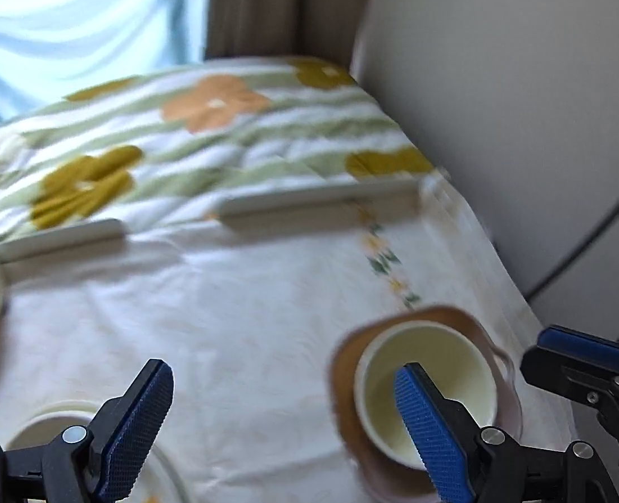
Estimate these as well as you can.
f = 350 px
- Who's closer to the camera, the brown handled dish at pixel 344,374 or the wall at pixel 537,71?
- The brown handled dish.
- The flowered blanket at pixel 116,155 — depth (inches)?
- 26.6 in.
- Is the pale yellow bowl at pixel 456,367 farther from the camera than point 417,378, or is it the other way around?
- The pale yellow bowl at pixel 456,367.
- Camera distance of the white floral cloth at pixel 228,313 (inches)?
- 11.9 in.
- What's the camera's distance to point 182,306 (inches)?
- 11.8 in.
- Compute the norm of the vector from the flowered blanket at pixel 116,155 to the pale yellow bowl at pixel 456,367. [inches]
- 30.1 in.
- How far are the wall at pixel 537,71 and the brown handled dish at pixel 344,374 from each other (inches)?
- 27.1 in.
- Find the distance between point 563,242 and the camera. [inches]
- 21.9 in.
